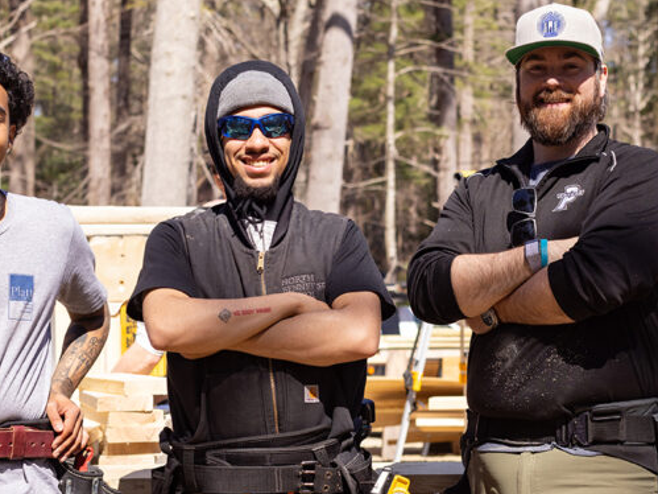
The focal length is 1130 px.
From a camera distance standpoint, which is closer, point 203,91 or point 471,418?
point 471,418

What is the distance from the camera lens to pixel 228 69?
3436 mm

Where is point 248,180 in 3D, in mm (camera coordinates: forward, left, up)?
(3282, 233, 194)

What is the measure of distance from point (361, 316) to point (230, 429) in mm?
482

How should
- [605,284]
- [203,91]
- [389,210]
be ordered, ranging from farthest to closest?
[389,210] → [203,91] → [605,284]

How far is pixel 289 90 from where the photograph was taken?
331cm

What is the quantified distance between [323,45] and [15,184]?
28.1ft

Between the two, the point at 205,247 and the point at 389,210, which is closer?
the point at 205,247

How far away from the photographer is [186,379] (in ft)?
10.5

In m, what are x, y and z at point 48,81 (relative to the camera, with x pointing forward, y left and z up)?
(37.18, 9.23, 5.44)

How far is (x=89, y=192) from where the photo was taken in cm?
2124

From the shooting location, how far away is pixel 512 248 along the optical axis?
3228mm

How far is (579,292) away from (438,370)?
3.77 meters

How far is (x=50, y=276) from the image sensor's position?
338 centimetres

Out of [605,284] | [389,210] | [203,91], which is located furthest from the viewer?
[389,210]

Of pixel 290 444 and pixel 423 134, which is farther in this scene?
pixel 423 134

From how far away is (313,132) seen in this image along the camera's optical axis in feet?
43.6

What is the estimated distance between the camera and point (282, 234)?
334 cm

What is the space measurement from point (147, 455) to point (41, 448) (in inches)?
78.7

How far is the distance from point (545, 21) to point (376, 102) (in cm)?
2987

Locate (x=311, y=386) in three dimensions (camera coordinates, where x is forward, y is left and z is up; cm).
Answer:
(319, 5, -39)

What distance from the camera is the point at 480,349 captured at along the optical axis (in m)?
3.30

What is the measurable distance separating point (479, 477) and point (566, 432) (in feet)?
1.08
